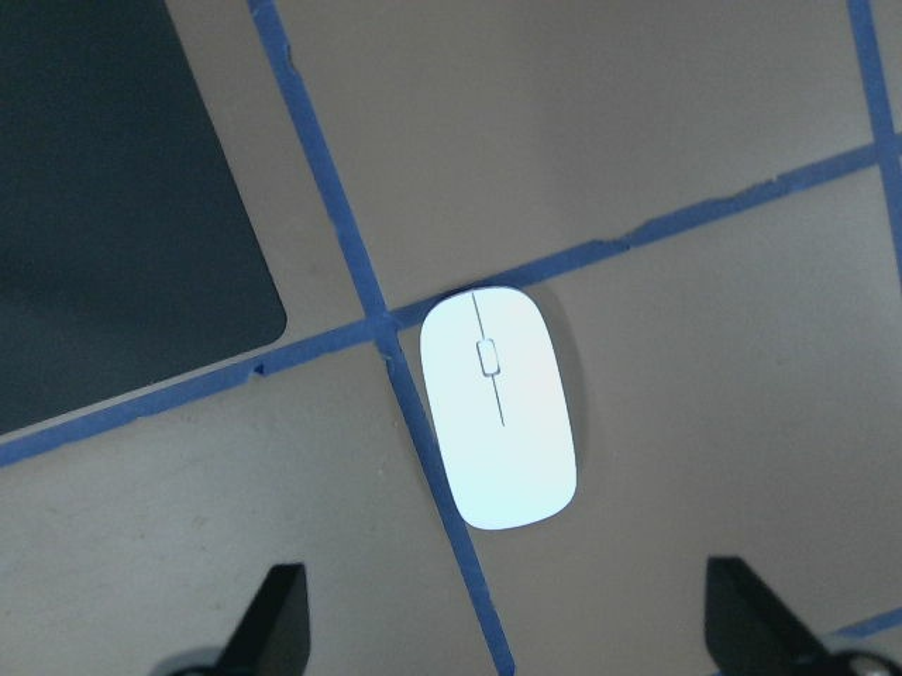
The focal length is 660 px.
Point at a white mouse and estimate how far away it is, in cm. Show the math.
Position in the image: (489, 365)
Opposite edges: (435, 421), (562, 392)
Span in the image = sqrt((562 - 435)^2 + (421 - 392)^2) = 130 px
Actual span ≈ 5.7 cm
Distance = focal length * actual span / span in the image = 660 * 5.7 / 130 = 28.9 cm
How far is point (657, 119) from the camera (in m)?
0.281
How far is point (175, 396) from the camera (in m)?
0.291
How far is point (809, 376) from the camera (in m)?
0.313
